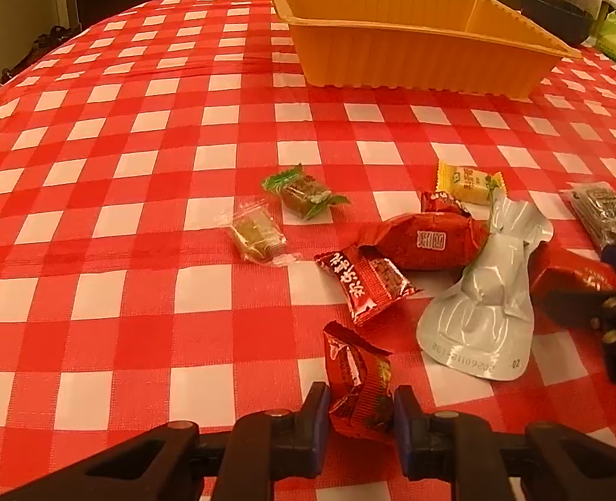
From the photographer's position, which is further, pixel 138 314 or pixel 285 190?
pixel 285 190

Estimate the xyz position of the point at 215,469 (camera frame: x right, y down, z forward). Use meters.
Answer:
(-0.022, 0.048, 0.089)

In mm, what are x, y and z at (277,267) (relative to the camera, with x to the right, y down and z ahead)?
(-15, 8, 222)

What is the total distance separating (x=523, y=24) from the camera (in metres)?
0.395

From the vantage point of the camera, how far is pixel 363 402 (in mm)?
137

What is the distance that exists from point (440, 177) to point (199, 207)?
14.9 centimetres

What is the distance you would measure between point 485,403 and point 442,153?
0.627ft

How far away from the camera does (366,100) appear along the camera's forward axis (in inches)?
13.83

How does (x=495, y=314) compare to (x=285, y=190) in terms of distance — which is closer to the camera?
(x=495, y=314)

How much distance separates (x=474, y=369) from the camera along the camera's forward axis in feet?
0.590

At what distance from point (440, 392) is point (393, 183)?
0.143 m

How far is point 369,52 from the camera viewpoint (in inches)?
12.85

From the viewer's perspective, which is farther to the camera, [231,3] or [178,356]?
[231,3]

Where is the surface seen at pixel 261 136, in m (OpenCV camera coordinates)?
(-0.034, -0.080, 0.306)

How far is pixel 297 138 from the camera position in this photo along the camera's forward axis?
1.003 feet

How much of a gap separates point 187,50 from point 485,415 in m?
0.428

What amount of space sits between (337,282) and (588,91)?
0.436 metres

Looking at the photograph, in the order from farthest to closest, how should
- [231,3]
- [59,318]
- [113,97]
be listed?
1. [231,3]
2. [113,97]
3. [59,318]

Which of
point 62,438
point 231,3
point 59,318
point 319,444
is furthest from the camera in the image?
point 231,3

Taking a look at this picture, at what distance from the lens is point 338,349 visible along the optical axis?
0.511 feet

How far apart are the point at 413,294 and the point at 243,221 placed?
94mm

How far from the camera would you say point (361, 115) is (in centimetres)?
33.2

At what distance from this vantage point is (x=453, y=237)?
19.9 cm
